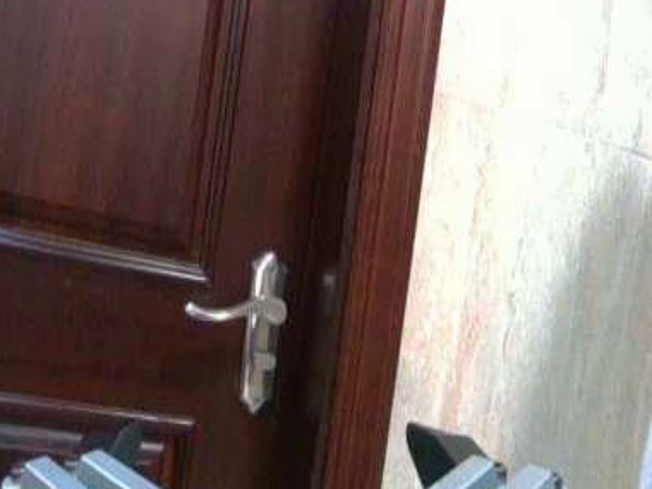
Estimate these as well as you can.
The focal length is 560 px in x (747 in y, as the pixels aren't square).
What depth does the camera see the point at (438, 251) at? 667 millimetres
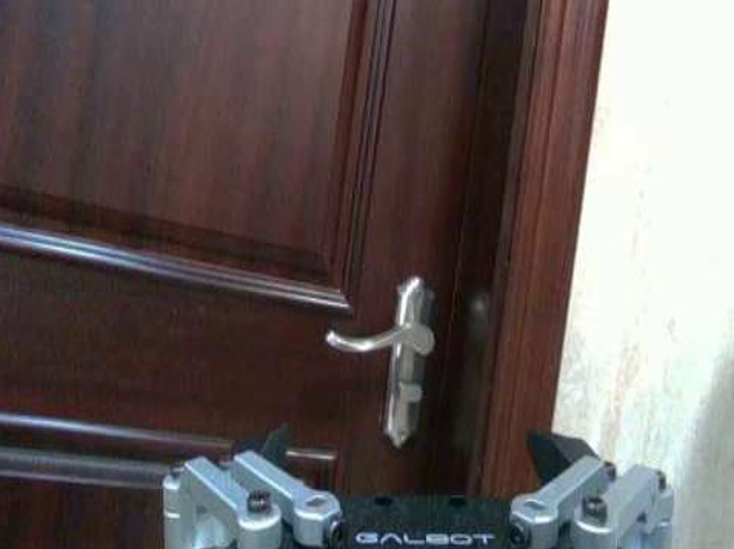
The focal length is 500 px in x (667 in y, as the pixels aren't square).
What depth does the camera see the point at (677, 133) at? 543 millimetres
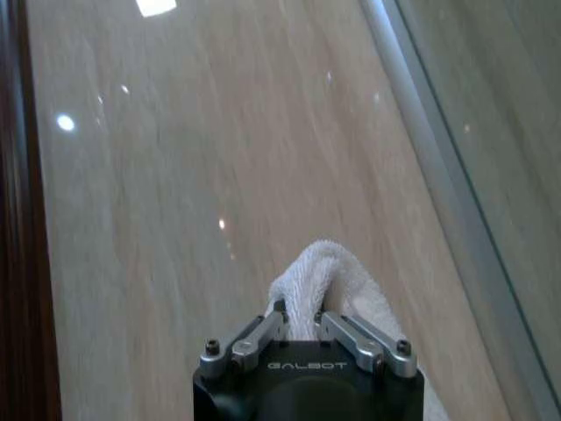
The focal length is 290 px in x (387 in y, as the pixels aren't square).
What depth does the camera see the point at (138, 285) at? 324 millimetres
